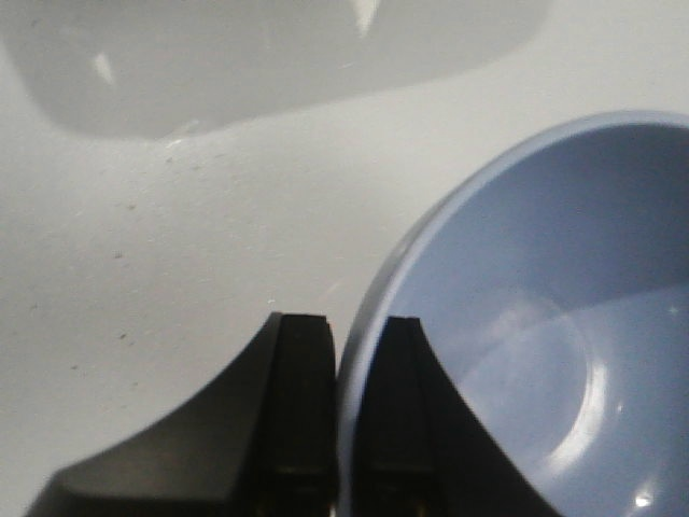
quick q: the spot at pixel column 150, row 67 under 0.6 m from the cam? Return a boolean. true
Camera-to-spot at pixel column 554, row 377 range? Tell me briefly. Depth: 0.161 m.
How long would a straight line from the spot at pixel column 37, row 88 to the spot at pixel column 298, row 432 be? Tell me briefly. Close to 0.259 m.
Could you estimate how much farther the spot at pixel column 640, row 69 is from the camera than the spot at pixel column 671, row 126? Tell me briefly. Roughly 0.179 m farther from the camera.
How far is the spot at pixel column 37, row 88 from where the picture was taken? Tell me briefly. Maybe 0.266 m.
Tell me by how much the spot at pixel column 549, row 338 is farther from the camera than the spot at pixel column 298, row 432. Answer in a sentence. The spot at pixel column 549, row 338 sits 0.084 m further back.
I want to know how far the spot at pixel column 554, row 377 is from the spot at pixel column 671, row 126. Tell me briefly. Close to 0.078 m.
